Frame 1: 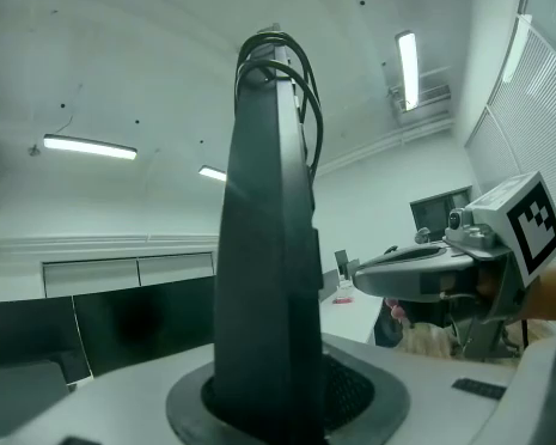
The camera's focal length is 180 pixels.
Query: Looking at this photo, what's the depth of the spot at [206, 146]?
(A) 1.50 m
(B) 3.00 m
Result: B
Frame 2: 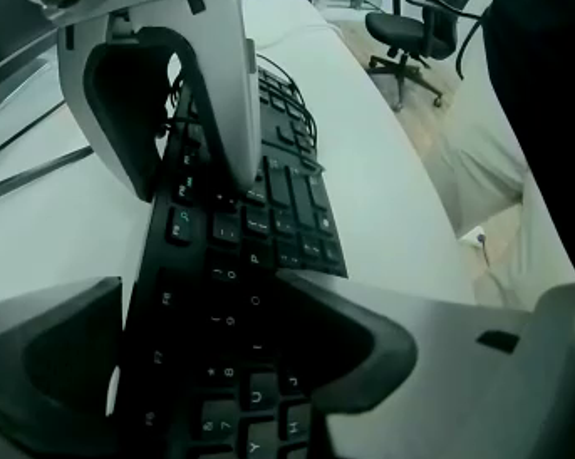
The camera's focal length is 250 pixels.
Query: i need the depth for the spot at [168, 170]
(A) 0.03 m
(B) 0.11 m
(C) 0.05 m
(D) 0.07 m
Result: B
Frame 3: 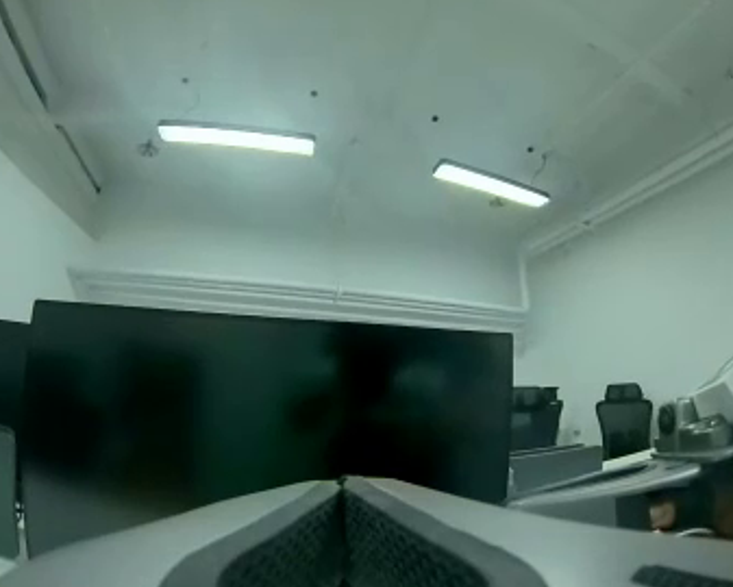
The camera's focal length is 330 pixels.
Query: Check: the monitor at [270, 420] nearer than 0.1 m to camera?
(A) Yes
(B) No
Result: B
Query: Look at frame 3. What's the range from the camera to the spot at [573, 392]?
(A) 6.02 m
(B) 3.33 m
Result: B
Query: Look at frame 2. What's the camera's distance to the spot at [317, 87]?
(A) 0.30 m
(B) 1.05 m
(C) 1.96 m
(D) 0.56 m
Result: A
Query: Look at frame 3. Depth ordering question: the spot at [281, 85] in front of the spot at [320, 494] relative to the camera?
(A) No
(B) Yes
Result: A
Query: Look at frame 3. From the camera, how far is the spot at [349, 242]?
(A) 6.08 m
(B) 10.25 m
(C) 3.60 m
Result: C
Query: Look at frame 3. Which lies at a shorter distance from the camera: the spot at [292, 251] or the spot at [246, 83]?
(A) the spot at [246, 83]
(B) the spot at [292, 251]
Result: A
